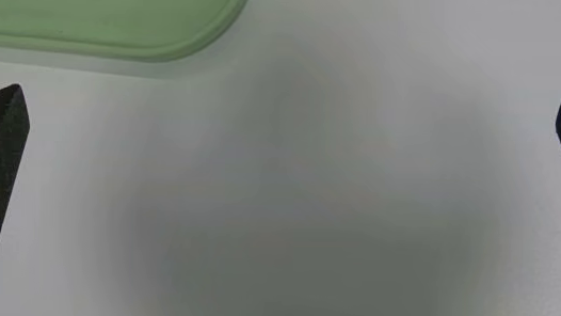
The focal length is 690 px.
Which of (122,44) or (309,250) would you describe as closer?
(309,250)

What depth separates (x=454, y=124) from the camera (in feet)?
0.717

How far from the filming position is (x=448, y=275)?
8.24 inches

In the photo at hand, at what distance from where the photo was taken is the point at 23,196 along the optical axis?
0.800 feet

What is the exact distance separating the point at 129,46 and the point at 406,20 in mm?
97

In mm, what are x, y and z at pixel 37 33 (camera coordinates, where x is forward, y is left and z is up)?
(255, 92, 47)

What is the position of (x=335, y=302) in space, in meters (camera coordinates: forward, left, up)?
(0.214, -0.016, -0.044)

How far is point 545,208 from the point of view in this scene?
0.208 metres

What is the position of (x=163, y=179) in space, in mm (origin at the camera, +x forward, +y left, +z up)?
(234, 40, -7)

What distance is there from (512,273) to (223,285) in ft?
0.285

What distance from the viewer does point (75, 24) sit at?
25.3 centimetres

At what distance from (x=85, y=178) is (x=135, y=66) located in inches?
1.73

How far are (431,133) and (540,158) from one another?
1.27 inches

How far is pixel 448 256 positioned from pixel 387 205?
0.023 meters

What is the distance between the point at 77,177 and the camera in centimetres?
24.1

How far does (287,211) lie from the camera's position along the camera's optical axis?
0.223 m

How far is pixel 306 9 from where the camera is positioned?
9.33 inches

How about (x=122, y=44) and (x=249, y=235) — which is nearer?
(x=249, y=235)

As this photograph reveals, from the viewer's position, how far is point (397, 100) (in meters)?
0.224

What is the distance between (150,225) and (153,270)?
0.015 metres
